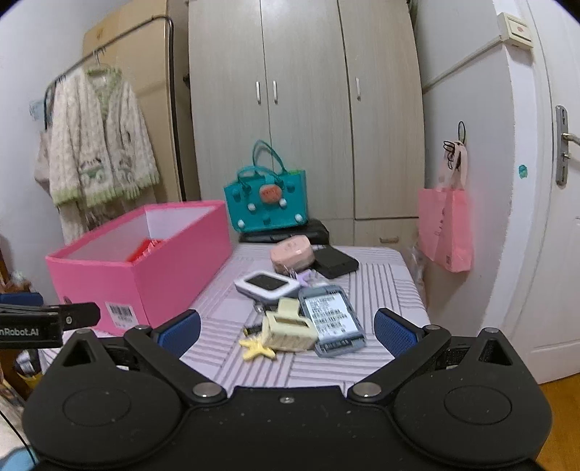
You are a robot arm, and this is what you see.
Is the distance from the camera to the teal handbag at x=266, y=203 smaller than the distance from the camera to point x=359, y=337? Nope
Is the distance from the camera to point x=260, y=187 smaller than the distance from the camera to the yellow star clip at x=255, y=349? Nope
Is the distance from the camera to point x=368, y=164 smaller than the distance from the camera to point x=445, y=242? Nope
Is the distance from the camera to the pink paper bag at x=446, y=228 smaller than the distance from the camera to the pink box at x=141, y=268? Nope
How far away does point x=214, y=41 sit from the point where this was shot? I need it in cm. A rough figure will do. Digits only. 93
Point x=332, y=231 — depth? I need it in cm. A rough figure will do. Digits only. 125
